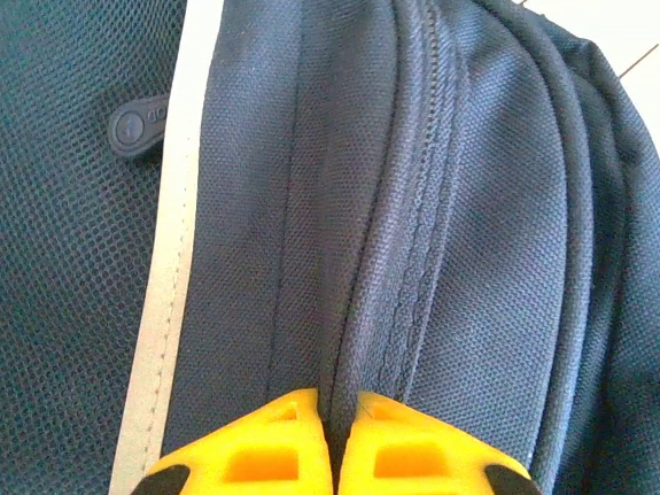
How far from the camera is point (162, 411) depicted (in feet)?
0.357

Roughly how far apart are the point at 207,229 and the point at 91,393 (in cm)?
5.1

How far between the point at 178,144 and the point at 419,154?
6.2 centimetres

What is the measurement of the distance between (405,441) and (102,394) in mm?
81

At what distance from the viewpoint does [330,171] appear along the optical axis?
9.8 centimetres

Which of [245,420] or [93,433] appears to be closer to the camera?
[245,420]

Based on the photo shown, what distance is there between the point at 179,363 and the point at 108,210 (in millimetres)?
46

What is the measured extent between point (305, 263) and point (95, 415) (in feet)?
0.216

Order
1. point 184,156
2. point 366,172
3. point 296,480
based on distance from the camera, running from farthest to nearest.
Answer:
point 184,156 > point 366,172 > point 296,480

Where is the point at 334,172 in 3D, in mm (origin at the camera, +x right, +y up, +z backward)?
(1, 16, -97)

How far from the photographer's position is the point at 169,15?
0.433 feet

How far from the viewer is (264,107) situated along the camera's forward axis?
0.118 metres

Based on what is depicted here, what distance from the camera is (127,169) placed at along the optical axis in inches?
4.85

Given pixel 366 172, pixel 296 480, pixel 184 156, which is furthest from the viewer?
pixel 184 156

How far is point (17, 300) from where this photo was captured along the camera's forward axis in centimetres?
11.7

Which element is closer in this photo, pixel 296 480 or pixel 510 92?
pixel 296 480

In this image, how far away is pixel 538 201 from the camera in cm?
11.0

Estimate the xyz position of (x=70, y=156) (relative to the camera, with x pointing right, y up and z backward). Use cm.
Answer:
(-7.2, 2.5, -12.4)

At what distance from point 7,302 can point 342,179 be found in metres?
0.095

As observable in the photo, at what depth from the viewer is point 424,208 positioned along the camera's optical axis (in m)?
0.095

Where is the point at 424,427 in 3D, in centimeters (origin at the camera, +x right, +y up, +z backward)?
(1.5, -2.9, -7.4)

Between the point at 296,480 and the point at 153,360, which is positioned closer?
the point at 296,480

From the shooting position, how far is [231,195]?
0.115 m
